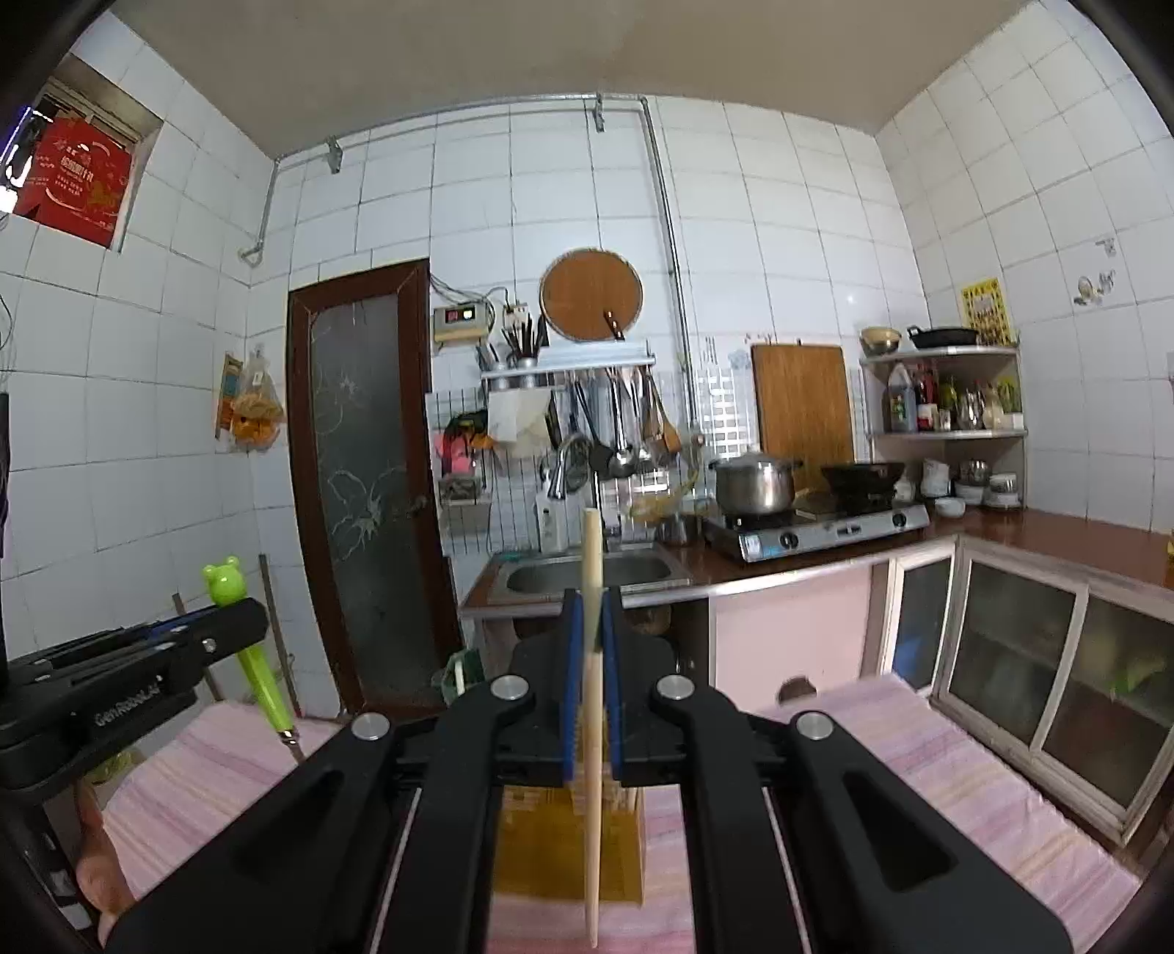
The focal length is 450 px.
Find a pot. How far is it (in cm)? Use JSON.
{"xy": [756, 485], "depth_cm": 122.6}
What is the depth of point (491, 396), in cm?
142.2
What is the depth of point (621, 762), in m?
0.064
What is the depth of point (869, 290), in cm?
162.5
